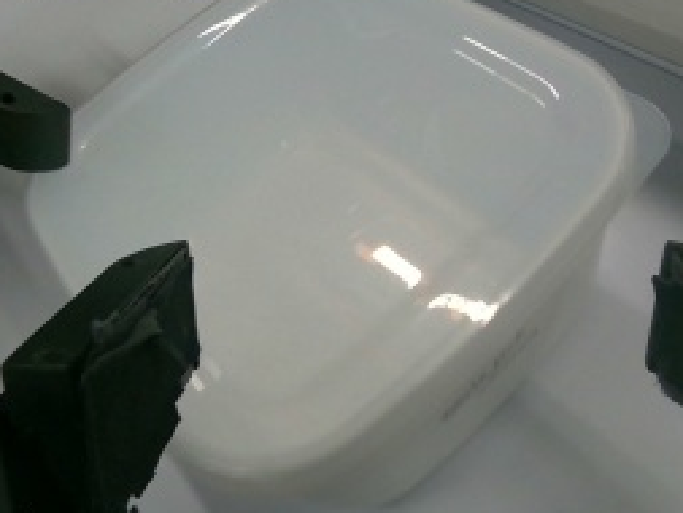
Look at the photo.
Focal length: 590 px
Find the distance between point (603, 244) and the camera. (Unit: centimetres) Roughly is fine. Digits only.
17

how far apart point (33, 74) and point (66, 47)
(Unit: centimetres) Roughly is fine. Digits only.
2

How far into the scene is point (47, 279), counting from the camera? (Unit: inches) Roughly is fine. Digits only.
9

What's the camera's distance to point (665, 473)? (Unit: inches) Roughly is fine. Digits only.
5

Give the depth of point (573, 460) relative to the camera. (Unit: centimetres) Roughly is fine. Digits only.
14

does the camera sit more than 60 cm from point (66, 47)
no

